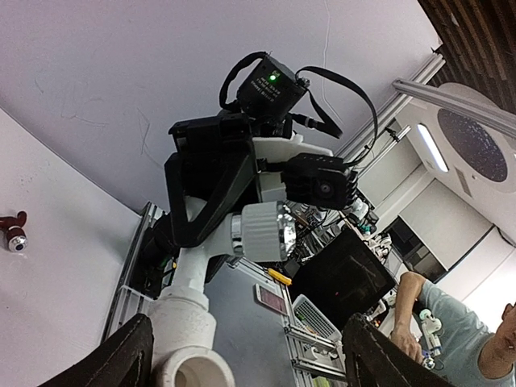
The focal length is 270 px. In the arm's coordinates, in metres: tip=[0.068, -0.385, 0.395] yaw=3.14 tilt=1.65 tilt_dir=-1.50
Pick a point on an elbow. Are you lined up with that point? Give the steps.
Elbow: pixel (190, 355)
Spot straight below the gripper: (202, 360)
Gap right in the image ≈ -0.006 m
Gap up in the image ≈ -0.002 m
Image right, in the arm's axes = (cos(yaw), sin(yaw)) = (cos(3.14), sin(3.14)) = (-1.000, 0.002)
Image up, in the arm's axes = (-sin(yaw), cos(yaw)) = (-0.002, -1.000)
Move = gap right · image right + gap up · image up = -0.006 · (-1.000, 0.002) + (-0.002) · (-0.002, -1.000) = (0.006, 0.002) m
Target = tip + move = (0.068, -0.385) + (0.006, 0.002) = (0.074, -0.383) m
Length of the move = √(0.006² + 0.002²) = 0.006 m
Lined up (within 0.02 m)? 0.006 < 0.02, so yes
